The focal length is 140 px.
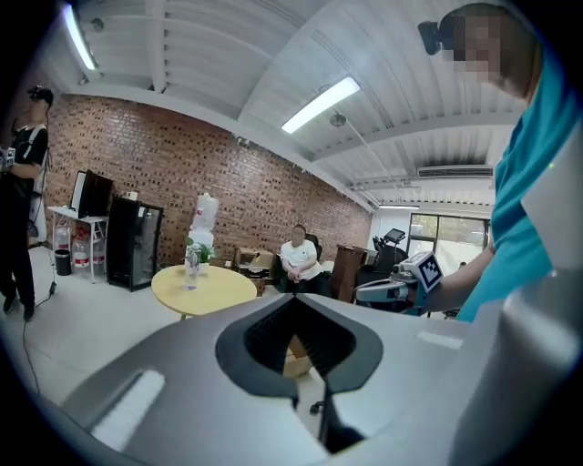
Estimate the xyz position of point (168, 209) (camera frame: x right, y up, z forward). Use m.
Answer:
(-2.558, 0.448, 2.246)

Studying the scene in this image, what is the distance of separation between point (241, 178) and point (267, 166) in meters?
0.809

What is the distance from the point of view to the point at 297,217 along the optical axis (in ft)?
13.561

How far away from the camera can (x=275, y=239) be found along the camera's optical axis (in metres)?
3.774

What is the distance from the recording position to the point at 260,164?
332.4 cm

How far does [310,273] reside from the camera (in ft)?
7.967

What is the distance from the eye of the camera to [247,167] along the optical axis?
314.1cm

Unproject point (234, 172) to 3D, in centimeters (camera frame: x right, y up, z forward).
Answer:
(-139.6, 140.6, 297.4)

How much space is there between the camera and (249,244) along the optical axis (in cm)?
334.6

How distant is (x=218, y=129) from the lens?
2599 millimetres

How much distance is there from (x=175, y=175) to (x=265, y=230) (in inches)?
97.47

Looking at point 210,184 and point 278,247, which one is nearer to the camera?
point 210,184

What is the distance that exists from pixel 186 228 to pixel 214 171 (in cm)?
140.8

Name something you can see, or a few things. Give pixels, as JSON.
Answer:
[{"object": "bottle", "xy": [191, 268]}]

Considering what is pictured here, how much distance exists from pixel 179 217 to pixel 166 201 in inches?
17.78

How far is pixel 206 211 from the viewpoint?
2.225 m
